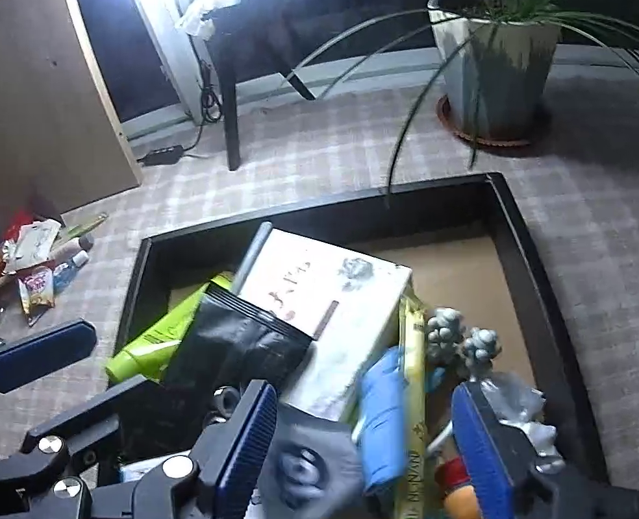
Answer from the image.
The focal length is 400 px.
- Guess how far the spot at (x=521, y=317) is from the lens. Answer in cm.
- 26 cm
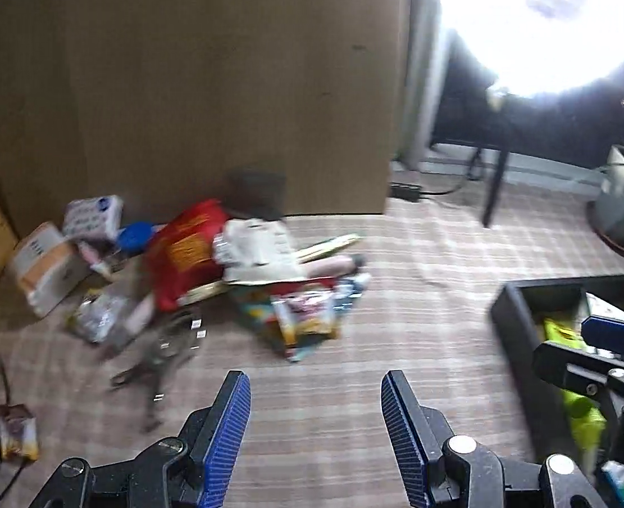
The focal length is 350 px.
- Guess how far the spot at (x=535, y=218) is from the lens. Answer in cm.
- 46 cm
